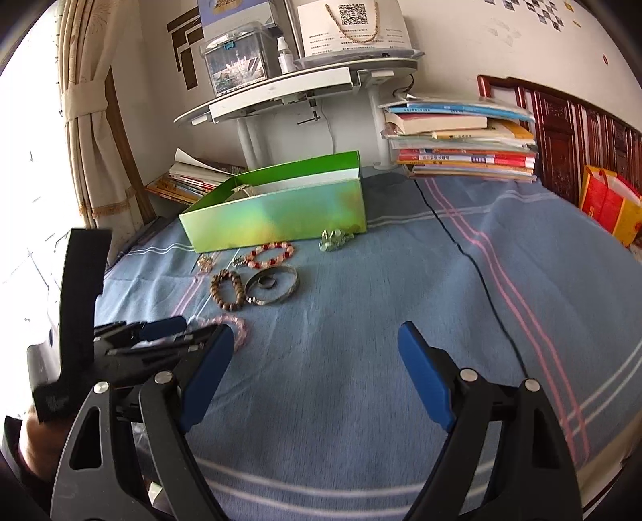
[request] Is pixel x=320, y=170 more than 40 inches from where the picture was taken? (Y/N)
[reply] N
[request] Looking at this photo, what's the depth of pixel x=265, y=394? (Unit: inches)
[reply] 6.2
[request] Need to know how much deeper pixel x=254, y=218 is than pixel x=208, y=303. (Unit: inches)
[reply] 2.4
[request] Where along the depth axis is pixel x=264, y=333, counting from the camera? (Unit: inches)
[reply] 8.2
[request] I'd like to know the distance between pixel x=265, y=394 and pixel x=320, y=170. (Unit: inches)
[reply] 16.6
